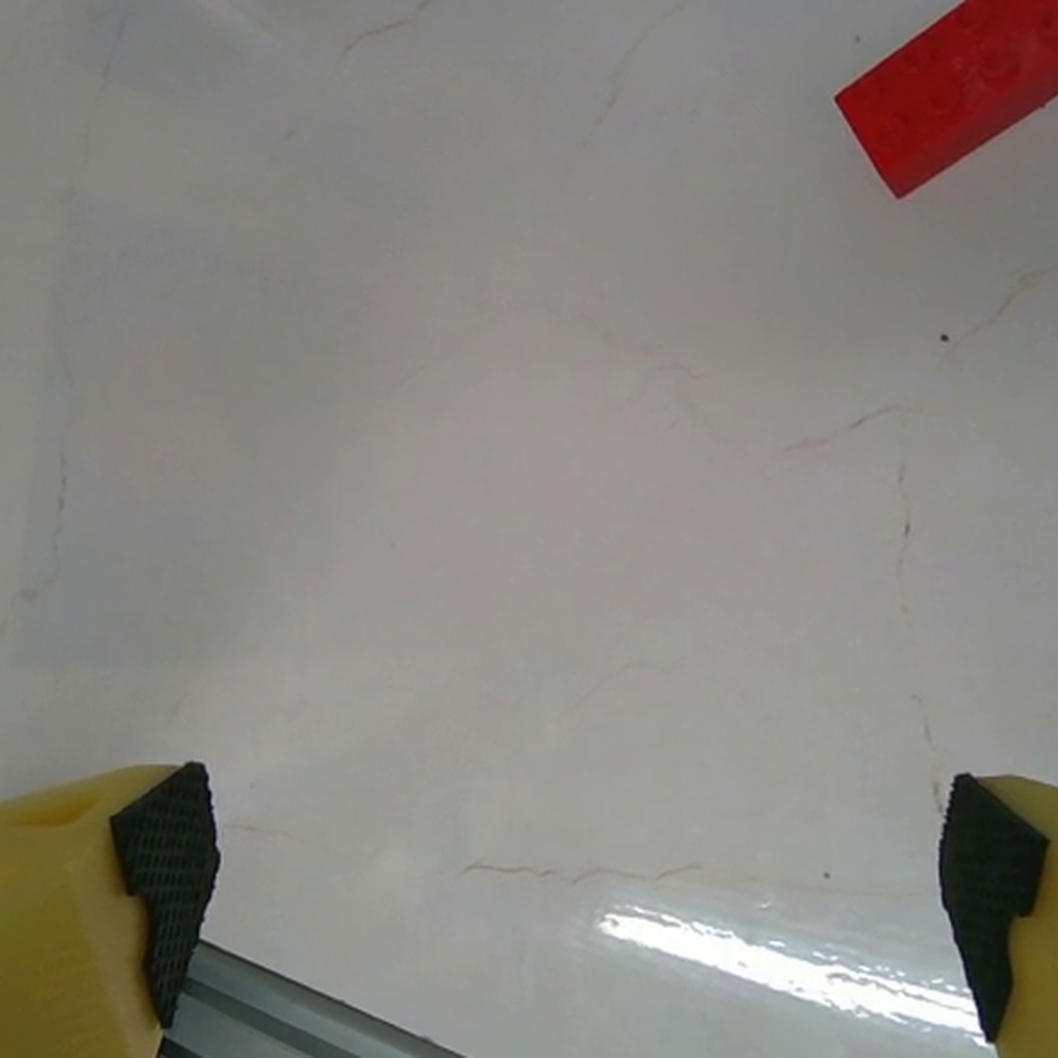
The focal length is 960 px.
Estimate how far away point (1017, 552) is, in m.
0.26
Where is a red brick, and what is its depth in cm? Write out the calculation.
Location: (976, 69)
Endpoints: (937, 20), (1008, 127)
Size in pixels = sqrt((1008 - 937)^2 + (127 - 20)^2) = 128 px
Real size ≈ 3.6 cm
Depth = focal length * real size / size in pixels = 960 * 3.6 / 128 = 27.0 cm
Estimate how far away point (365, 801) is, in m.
0.38
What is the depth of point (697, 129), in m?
0.33
